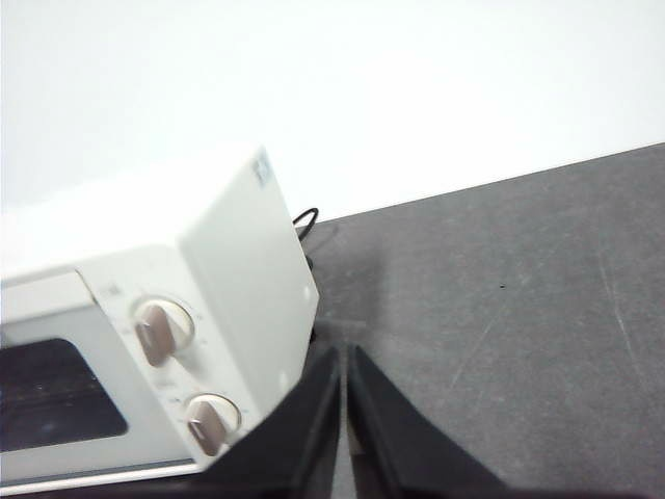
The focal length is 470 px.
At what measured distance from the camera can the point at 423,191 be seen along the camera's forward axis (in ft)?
2.398

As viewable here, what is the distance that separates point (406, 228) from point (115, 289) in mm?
454

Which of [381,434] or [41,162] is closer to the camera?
[381,434]

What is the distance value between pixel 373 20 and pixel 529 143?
28.2 cm

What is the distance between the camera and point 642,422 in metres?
0.303

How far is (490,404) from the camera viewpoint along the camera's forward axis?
34.9 cm

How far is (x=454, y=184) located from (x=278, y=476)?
2.269 ft

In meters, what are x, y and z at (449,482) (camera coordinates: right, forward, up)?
(0.015, 0.066, -0.033)

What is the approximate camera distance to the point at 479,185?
72.3 centimetres

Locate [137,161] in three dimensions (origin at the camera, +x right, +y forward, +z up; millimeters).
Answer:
(-319, 739, 136)

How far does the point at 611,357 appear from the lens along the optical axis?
358 mm

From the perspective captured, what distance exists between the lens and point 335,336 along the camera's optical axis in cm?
47.7

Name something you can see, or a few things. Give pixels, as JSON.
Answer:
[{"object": "black cable", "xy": [311, 226]}]

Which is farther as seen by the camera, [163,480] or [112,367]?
[163,480]

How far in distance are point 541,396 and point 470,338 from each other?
0.286 feet

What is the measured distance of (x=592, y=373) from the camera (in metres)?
0.348

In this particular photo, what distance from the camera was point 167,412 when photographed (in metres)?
0.310

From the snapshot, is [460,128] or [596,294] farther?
[460,128]
